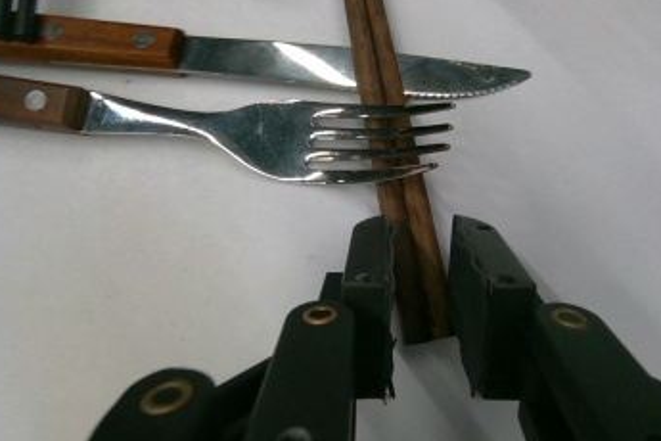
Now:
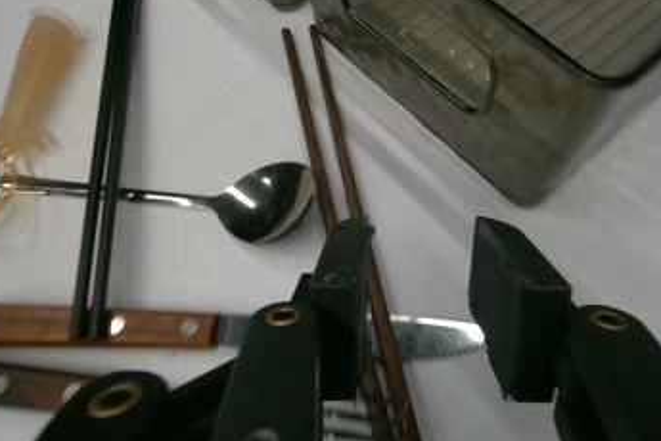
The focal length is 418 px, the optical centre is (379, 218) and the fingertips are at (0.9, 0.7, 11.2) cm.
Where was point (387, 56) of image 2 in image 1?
out of view
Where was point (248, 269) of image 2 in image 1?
out of view
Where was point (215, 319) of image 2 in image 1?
[176, 34]
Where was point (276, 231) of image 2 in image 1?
out of view
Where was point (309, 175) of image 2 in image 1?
out of view
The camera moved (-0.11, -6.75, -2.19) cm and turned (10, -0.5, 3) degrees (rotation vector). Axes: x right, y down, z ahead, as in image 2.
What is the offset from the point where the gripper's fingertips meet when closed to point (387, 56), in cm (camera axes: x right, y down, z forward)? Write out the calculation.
Same point in image 1: out of view, so can't triangulate
Depth by eye: about 18.2 cm
Right of the camera = (x - centre x) * depth / focal length = (387 - 379) * 18.2 / 418 = 0.3 cm
Down from the camera = (y - centre y) * depth / focal length = (56 - 218) * 18.2 / 418 = -7.1 cm
Offset = (right, down, depth) - fingertips = (0.3, -7.1, 18.2) - (0.9, 0.7, 11.2) = (-0.6, -7.8, 7.0) cm
Between the fingers? no
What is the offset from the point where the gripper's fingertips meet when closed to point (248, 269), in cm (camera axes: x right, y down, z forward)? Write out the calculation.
Same point in image 1: out of view, so can't triangulate
Depth by eye: about 16.9 cm
Right of the camera = (x - centre x) * depth / focal length = (248 - 379) * 16.9 / 418 = -5.3 cm
Down from the camera = (y - centre y) * depth / focal length = (269 - 218) * 16.9 / 418 = 2.1 cm
Offset = (right, down, depth) - fingertips = (-5.3, 2.1, 16.9) - (0.9, 0.7, 11.2) = (-6.2, 1.4, 5.7) cm
Between the fingers? no
